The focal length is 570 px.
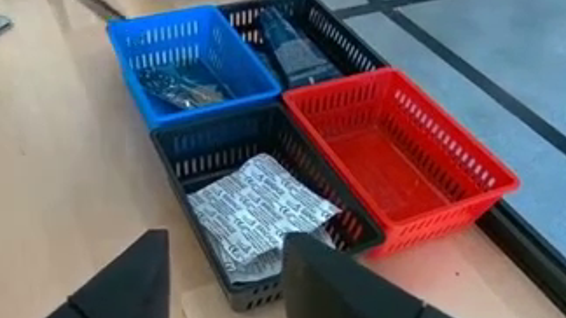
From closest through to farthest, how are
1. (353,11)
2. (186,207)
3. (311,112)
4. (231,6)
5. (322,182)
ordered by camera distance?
(186,207)
(322,182)
(311,112)
(231,6)
(353,11)

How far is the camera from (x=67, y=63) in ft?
1.835

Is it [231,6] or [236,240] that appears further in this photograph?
[231,6]

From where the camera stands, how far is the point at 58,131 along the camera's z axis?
48.5cm

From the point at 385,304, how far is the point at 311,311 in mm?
17

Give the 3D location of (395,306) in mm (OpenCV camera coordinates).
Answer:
(14, 19, 77)

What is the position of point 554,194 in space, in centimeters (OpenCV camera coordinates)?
(73.7, 10.0, 172.8)

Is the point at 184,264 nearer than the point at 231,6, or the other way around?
the point at 184,264

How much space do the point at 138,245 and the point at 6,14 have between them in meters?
0.628

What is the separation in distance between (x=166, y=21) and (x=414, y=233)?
0.992ft

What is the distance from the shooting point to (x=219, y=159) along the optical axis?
47.0 cm

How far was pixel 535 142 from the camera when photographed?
1.886 m

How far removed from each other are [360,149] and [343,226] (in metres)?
0.124

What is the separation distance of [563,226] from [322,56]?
132.5 cm

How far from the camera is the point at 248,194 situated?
1.409ft

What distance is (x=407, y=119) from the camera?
50.8 centimetres

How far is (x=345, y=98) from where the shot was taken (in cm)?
50.2

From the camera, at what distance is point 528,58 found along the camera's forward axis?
2.237m

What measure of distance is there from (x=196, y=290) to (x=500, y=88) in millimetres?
1887

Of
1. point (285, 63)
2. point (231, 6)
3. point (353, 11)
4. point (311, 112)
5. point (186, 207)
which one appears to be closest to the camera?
point (186, 207)

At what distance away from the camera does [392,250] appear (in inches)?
16.74

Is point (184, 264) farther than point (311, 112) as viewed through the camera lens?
No

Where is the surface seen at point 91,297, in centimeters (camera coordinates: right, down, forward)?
(-2.5, 1.8, 7.1)
